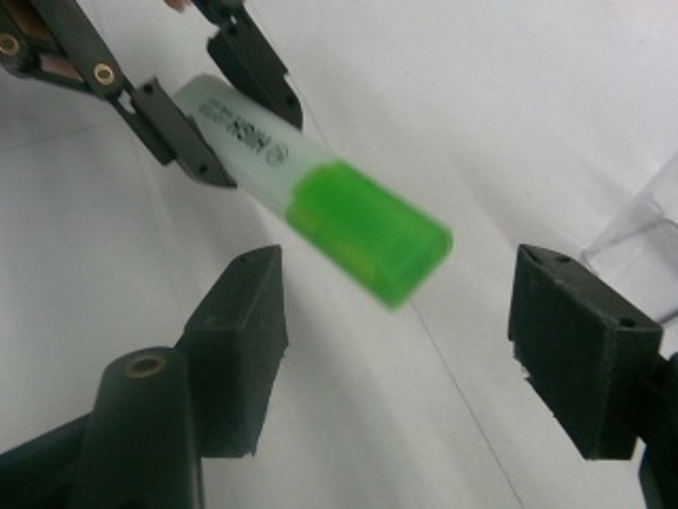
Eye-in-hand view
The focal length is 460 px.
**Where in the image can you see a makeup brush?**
I can't see the makeup brush here.

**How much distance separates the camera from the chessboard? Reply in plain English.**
No chessboard in view, so I can't say.

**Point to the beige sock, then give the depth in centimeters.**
I'd need a view that shows the beige sock, and this one doesn't.

**How far is the green cap from where the picture was taken? Reply in plain English.**
The green cap appears at a camera distance of 11.9cm.

